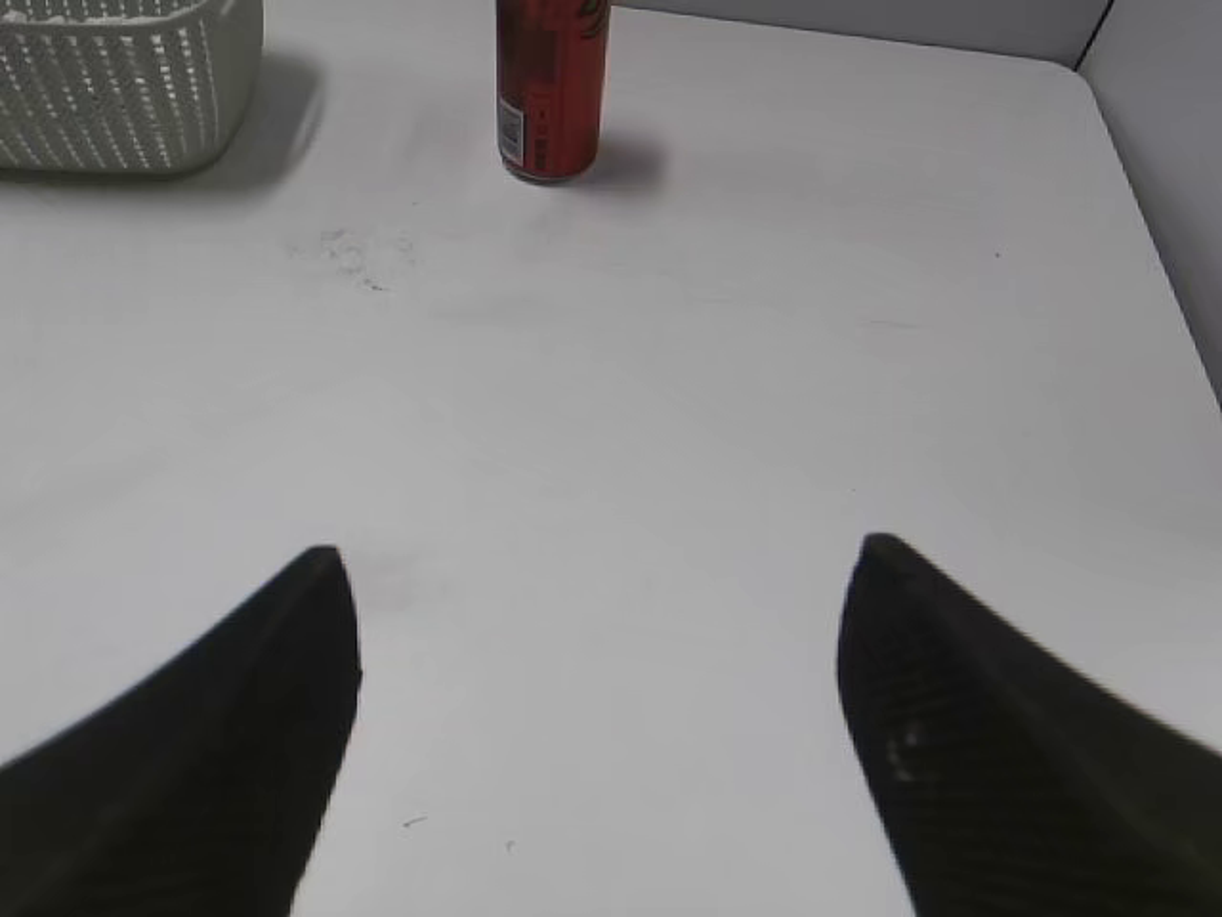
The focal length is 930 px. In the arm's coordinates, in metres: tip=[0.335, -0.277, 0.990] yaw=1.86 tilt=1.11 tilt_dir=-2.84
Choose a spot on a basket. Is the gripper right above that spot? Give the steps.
Basket: at (121, 79)
Spot straight below the gripper: below the picture
Offset right in the picture ~ -0.207 m
Offset up in the picture ~ 0.327 m
Picture right, in the arm's axes = (cos(yaw), sin(yaw)) = (cos(1.86), sin(1.86)) = (-0.285, 0.958)
Picture up, in the arm's axes = (-sin(yaw), cos(yaw)) = (-0.958, -0.285)
Move = offset right * picture right + offset up * picture up = -0.207 * (-0.285, 0.958) + 0.327 * (-0.958, -0.285) = (-0.254, -0.292) m
New position = tip + move = (0.335, -0.277) + (-0.254, -0.292) = (0.081, -0.569) m
Length of the move = sqrt((-0.254)**2 + (-0.292)**2) = 0.387 m
Lined up (within 0.02 m)? 0.387 >= 0.02, so no
